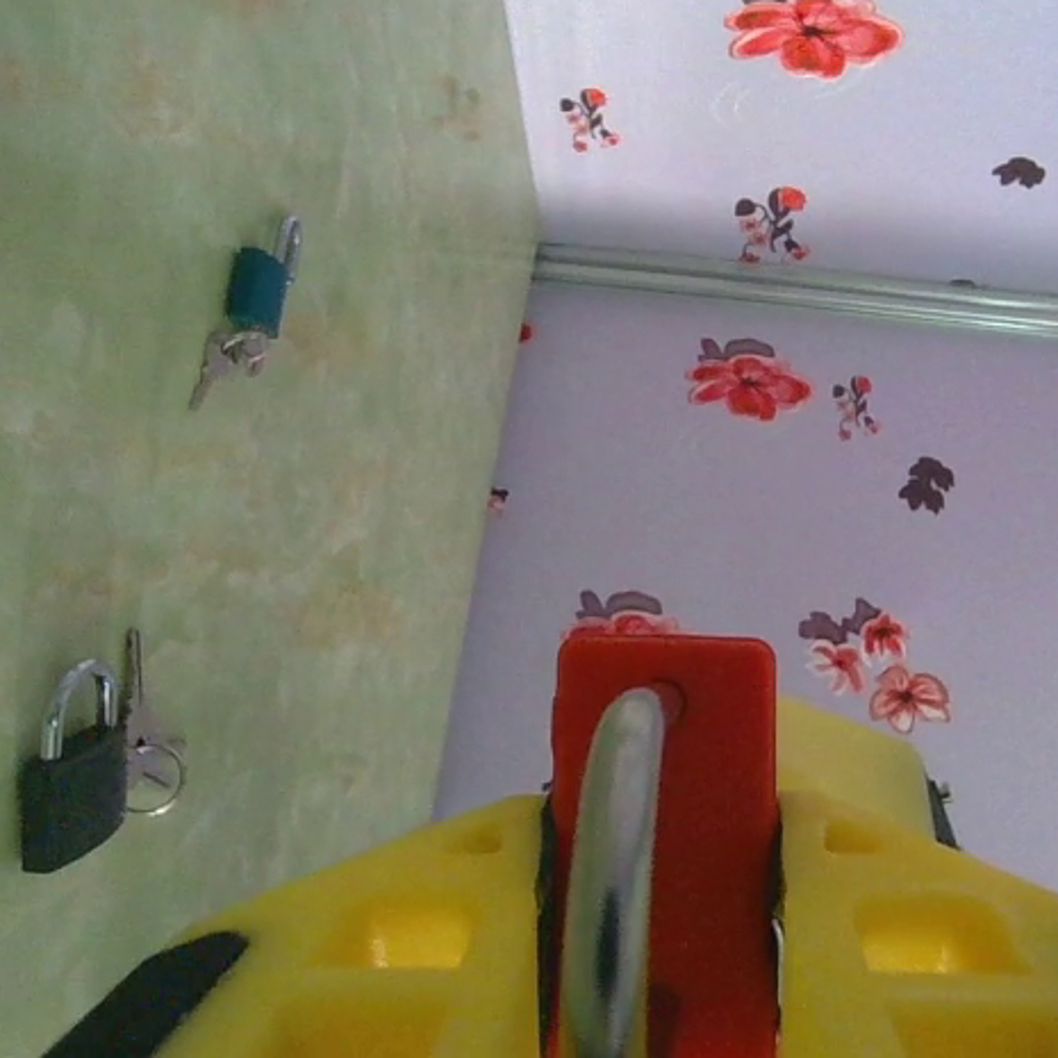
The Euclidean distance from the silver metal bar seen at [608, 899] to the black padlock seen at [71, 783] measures 22.3 centimeters.
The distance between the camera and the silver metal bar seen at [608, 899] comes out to 6.4 centimeters.
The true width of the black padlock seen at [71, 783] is 2.7 centimeters.
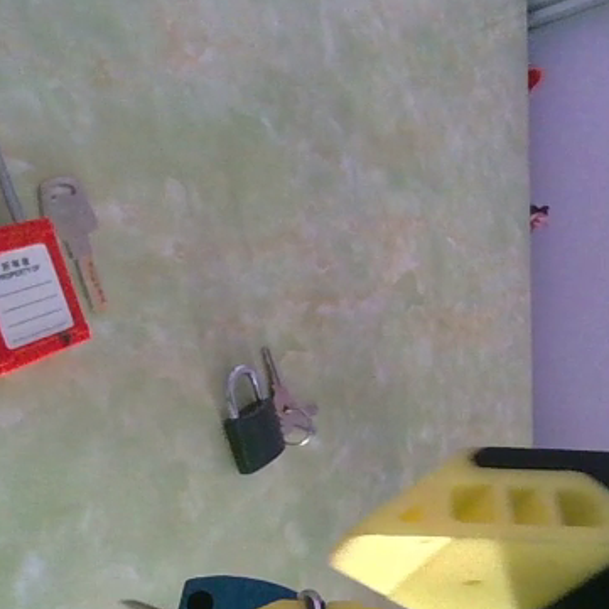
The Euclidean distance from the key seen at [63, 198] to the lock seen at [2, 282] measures 5.8 centimeters.
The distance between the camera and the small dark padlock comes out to 32.6 centimeters.
